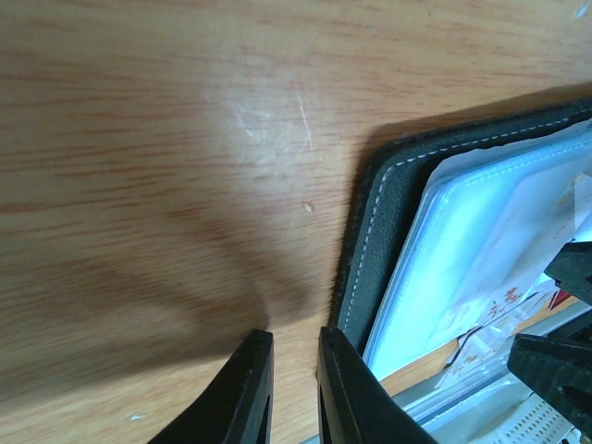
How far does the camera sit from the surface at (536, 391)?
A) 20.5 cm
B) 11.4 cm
B
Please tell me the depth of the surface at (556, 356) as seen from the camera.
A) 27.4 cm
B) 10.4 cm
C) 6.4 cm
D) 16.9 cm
B
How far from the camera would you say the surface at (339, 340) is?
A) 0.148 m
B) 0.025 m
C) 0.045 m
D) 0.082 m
D
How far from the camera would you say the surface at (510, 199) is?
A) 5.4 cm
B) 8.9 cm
B
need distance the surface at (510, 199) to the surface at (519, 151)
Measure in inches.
0.5 in.
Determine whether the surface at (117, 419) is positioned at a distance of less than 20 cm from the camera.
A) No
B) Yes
B
